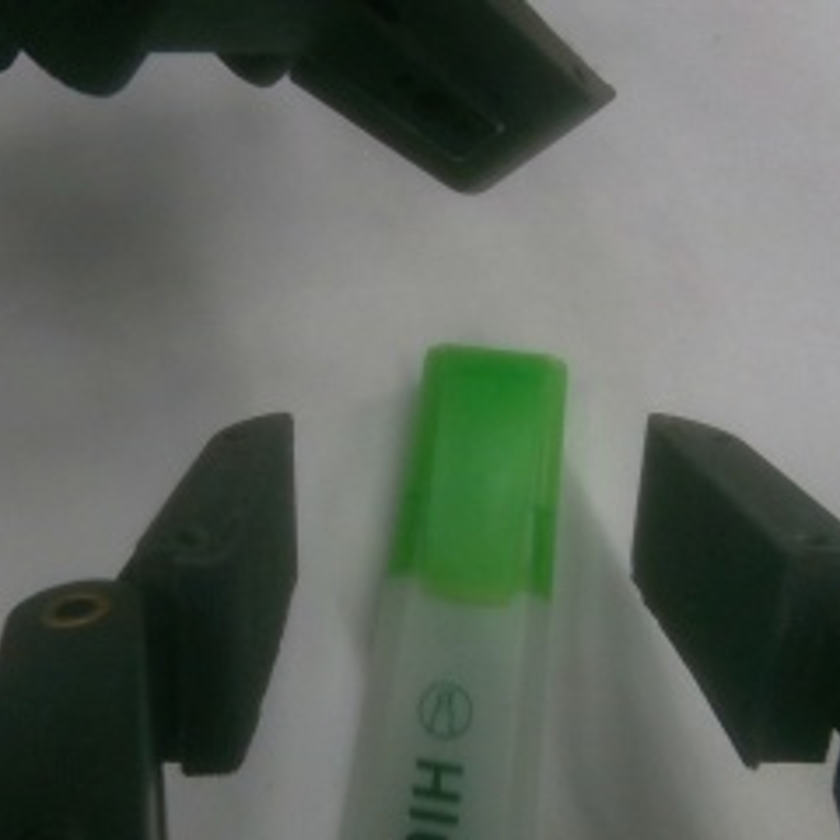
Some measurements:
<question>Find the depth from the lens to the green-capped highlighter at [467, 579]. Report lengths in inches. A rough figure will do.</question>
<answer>Looks like 5 inches.</answer>
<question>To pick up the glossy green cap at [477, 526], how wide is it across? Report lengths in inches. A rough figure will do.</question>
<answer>Around 1 inch, I'd say.</answer>
